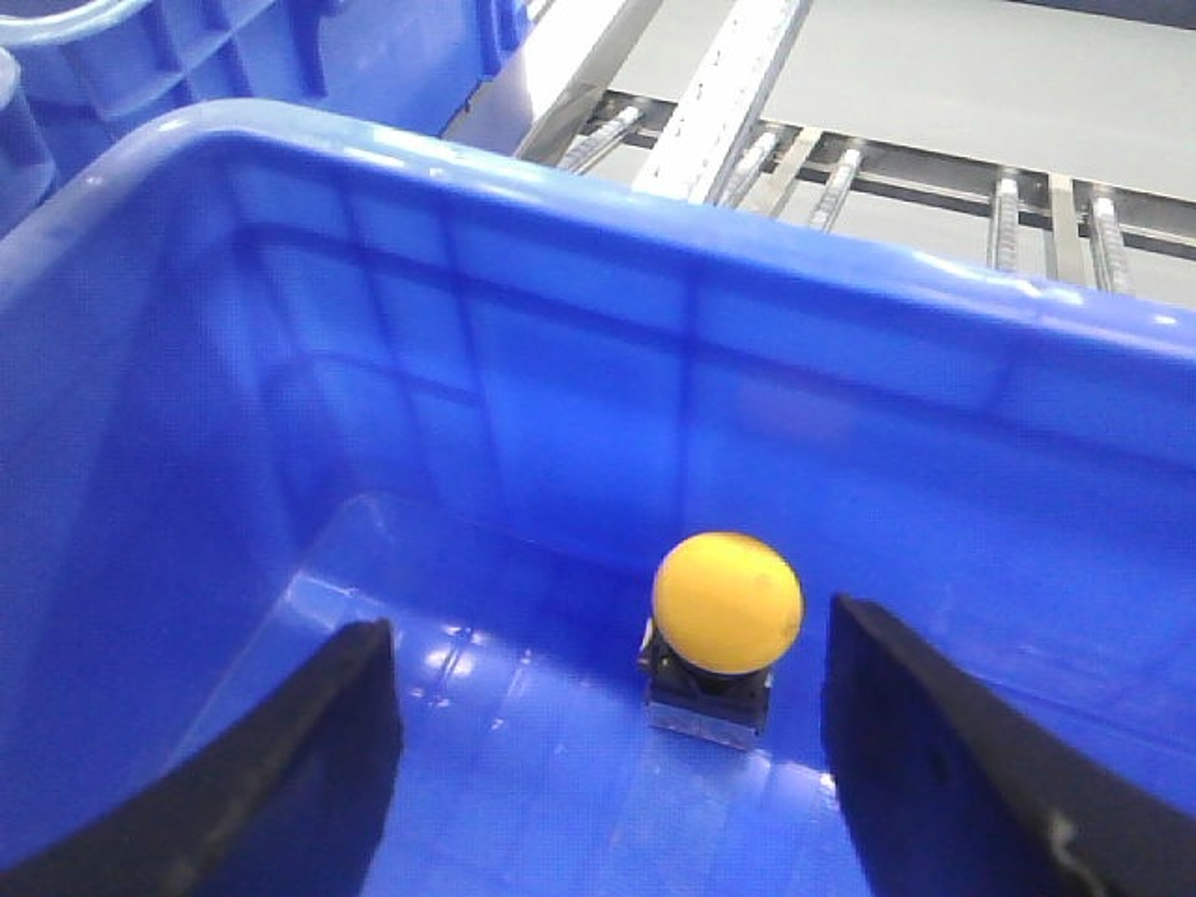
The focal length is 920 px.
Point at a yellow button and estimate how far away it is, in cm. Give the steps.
Position in the image: (729, 608)
Edges: (653, 603), (802, 603)
Size in the image = 802 - 653 = 149 px
Actual size ≈ 3.8 cm
Distance from the camera = focal length × actual size / size in the image = 920 × 3.8 / 149 = 23.5 cm
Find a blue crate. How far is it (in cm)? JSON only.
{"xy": [339, 369], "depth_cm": 29.2}
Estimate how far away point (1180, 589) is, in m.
0.225
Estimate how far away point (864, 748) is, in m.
0.102
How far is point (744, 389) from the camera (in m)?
0.228
